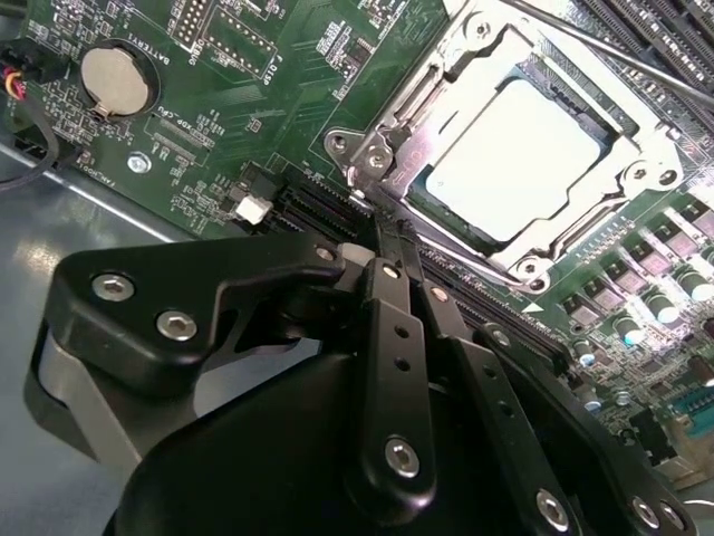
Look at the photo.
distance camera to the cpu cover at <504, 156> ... 13.6 centimeters.
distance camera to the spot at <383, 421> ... 6.7 centimeters.
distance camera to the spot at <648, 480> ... 8.4 centimeters.
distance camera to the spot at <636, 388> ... 20.3 centimeters.
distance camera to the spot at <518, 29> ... 12.0 centimeters.
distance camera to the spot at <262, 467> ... 6.0 centimeters.
